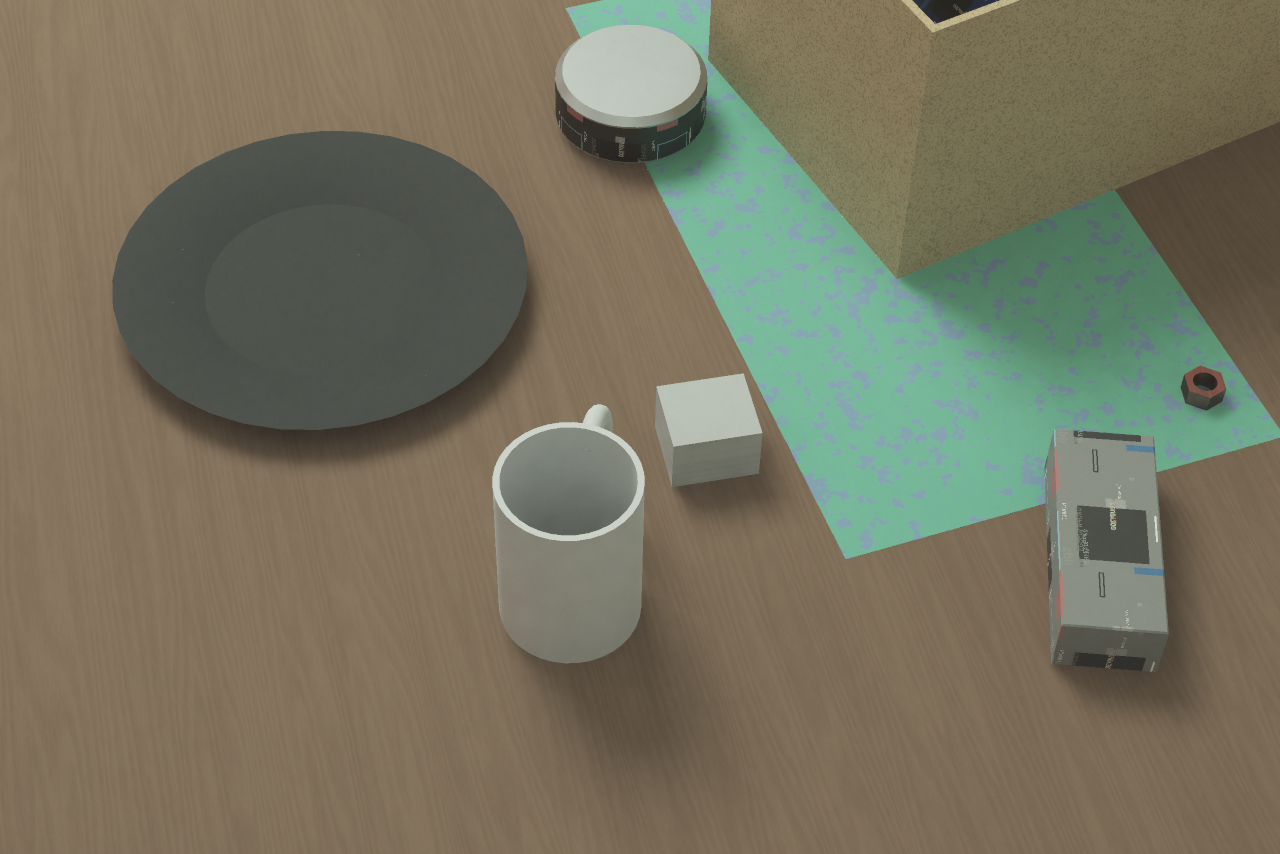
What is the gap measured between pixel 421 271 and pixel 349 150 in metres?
0.094

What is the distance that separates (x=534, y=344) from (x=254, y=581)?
7.88 inches

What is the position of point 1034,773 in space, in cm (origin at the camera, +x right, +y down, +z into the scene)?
(17.7, 15.6, 103.4)

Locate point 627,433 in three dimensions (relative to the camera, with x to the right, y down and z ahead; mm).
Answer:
(-6, 3, 1158)

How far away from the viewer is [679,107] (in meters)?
1.264

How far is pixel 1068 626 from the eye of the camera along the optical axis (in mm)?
1048

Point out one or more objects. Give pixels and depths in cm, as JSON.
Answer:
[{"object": "mug", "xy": [569, 574], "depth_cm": 101.6}, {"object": "block", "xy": [708, 430], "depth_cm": 111.9}]

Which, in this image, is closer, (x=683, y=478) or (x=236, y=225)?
(x=683, y=478)

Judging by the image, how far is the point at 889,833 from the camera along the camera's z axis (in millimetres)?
1014

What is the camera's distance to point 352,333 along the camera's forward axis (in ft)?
3.916

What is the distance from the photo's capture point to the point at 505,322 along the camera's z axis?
1.185 meters

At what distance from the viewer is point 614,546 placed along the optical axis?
101.1 centimetres

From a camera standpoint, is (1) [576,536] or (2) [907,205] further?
(2) [907,205]

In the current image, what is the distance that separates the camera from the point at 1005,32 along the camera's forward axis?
112.8 centimetres

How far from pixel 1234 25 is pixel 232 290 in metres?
0.549

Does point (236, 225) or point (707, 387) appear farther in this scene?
point (236, 225)

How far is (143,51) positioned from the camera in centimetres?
133.9

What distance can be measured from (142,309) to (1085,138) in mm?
504
